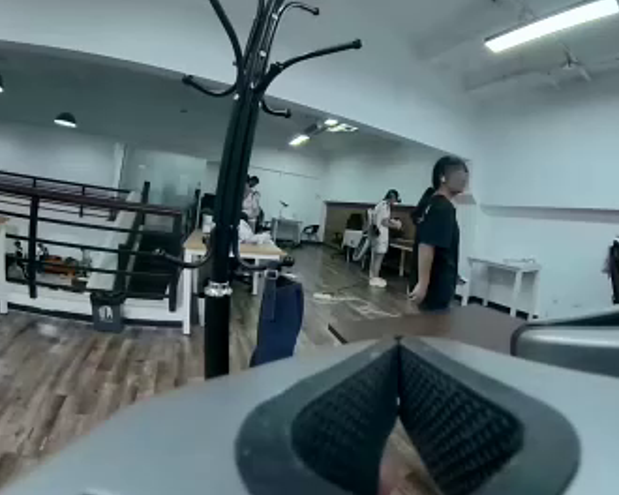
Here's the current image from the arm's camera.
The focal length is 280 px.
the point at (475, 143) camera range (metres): 3.27
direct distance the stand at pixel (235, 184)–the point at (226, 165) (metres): 0.04
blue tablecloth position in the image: No blue tablecloth visible.
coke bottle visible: No.
